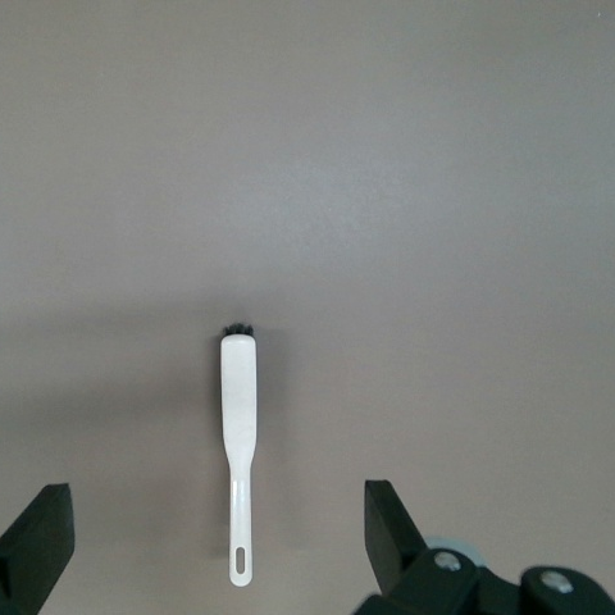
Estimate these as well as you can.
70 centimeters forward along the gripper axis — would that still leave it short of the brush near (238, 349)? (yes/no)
No.
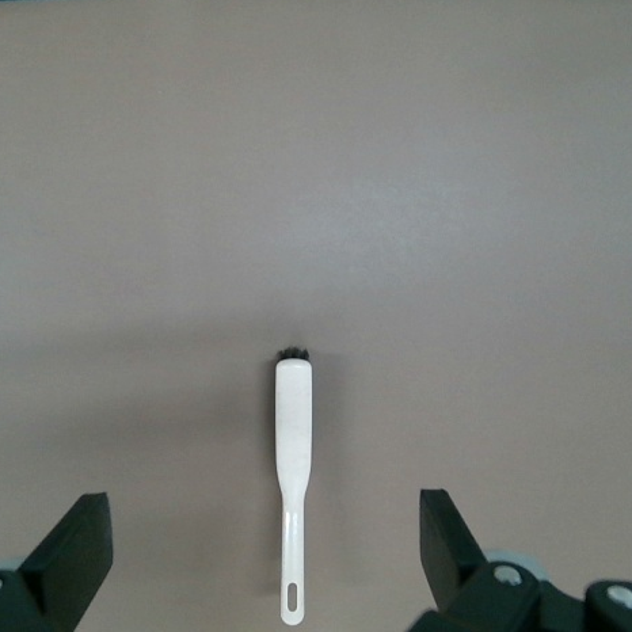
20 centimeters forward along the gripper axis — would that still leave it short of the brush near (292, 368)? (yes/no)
Yes.
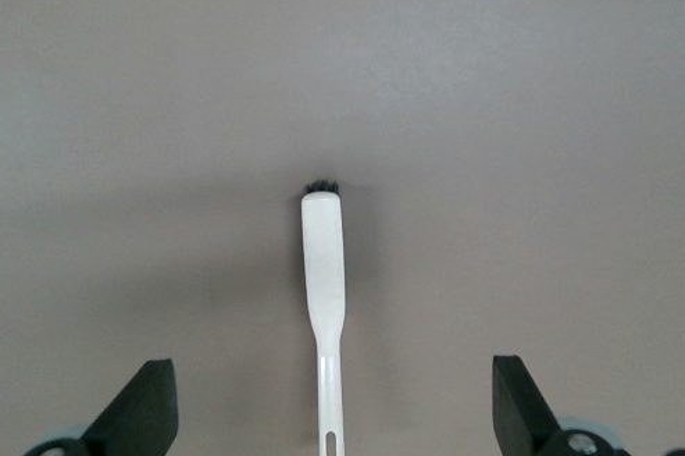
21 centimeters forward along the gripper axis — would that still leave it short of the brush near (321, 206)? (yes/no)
Yes.
